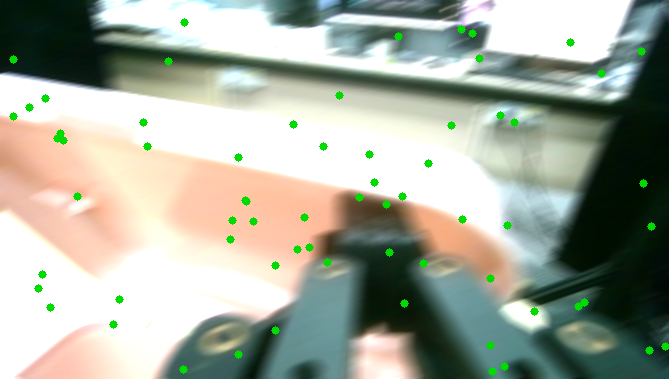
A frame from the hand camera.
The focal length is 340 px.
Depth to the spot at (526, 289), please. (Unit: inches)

Estimated at 51.7 inches.

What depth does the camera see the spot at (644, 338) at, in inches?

Close to 37.9 inches.

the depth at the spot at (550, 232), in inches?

Approximately 65.4 inches.

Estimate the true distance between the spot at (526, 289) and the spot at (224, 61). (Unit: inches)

They're about 59.4 inches apart.

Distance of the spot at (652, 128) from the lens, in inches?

About 36.6 inches.

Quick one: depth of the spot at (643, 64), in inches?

The depth is 35.4 inches.

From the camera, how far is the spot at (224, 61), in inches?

The spot at (224, 61) sits about 55.6 inches away.

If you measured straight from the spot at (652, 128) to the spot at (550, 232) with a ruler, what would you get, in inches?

I'd say 33.2 inches.

